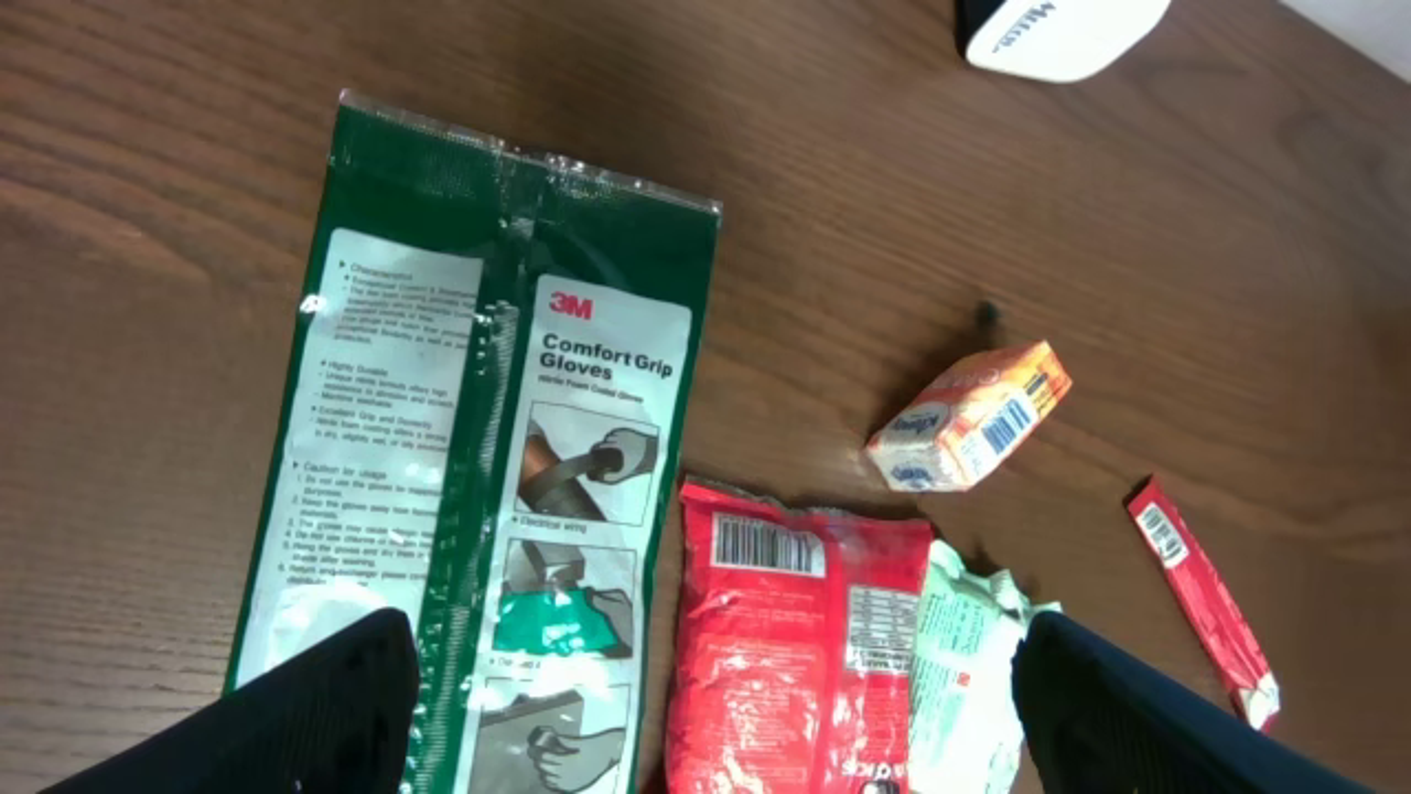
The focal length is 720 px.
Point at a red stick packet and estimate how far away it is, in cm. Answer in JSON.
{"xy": [1213, 614], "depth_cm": 37.8}
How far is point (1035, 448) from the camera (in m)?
0.356
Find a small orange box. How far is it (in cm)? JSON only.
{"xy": [982, 406], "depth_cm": 28.0}
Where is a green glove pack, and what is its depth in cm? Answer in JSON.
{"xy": [508, 283], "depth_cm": 25.5}
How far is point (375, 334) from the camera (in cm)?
24.0
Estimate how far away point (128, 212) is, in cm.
22.6
